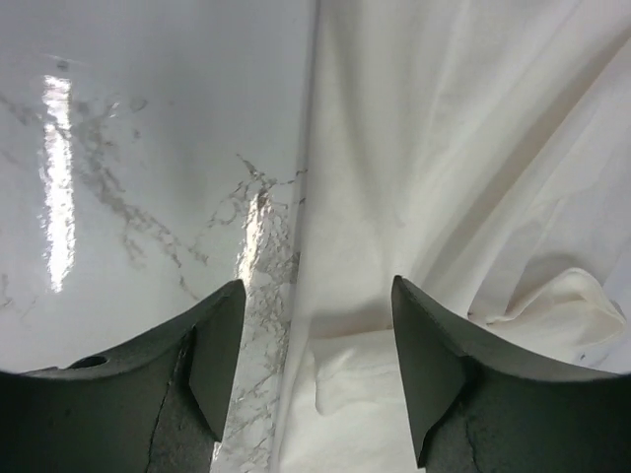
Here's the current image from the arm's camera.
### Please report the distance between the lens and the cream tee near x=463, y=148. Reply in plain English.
From the lens, the cream tee near x=463, y=148 is about 21 centimeters away.

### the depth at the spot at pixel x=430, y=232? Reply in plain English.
In this image, the depth of the spot at pixel x=430, y=232 is roughly 23 centimeters.

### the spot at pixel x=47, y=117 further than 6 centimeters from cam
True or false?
True

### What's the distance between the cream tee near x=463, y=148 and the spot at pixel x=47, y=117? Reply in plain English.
The 3D distance between the cream tee near x=463, y=148 and the spot at pixel x=47, y=117 comes to 19 centimeters.

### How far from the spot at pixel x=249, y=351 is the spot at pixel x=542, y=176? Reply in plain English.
Measured point to point, the spot at pixel x=542, y=176 and the spot at pixel x=249, y=351 are 21 centimeters apart.

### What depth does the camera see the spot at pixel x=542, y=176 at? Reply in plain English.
The depth of the spot at pixel x=542, y=176 is 24 centimeters.

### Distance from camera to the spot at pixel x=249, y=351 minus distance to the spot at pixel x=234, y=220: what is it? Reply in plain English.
The spot at pixel x=249, y=351 sits deeper in the scene than the spot at pixel x=234, y=220, by 4 centimeters.

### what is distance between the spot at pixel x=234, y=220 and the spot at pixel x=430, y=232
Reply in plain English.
The spot at pixel x=234, y=220 and the spot at pixel x=430, y=232 are 12 centimeters apart.

